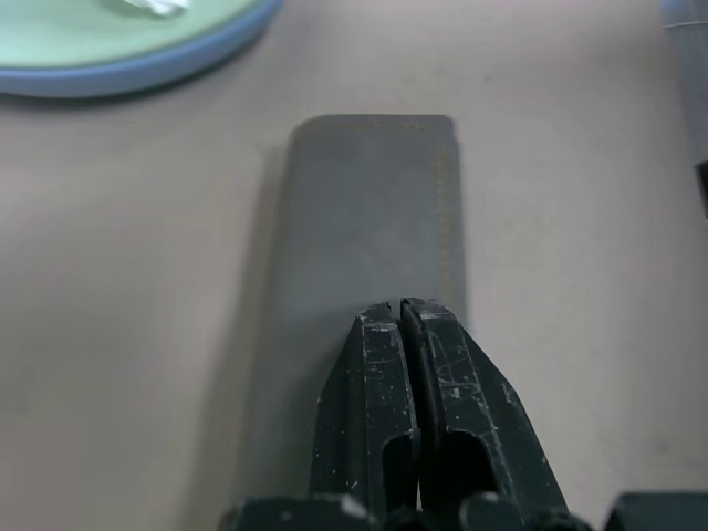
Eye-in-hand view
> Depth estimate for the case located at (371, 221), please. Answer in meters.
0.119m
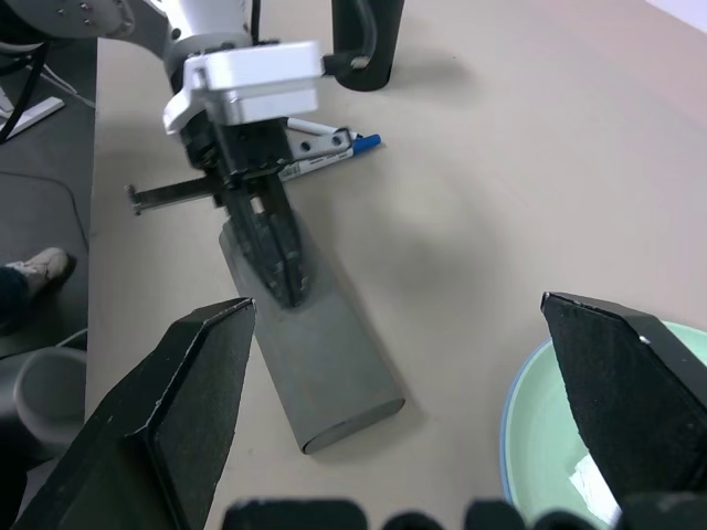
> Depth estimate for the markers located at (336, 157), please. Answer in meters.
0.376m
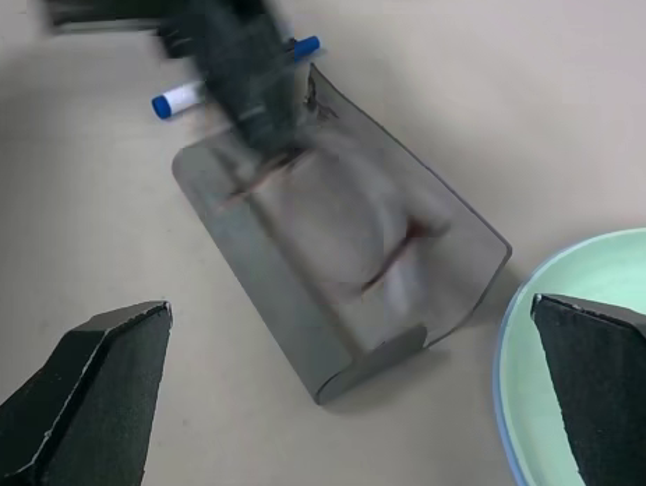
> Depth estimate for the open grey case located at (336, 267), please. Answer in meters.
0.259m
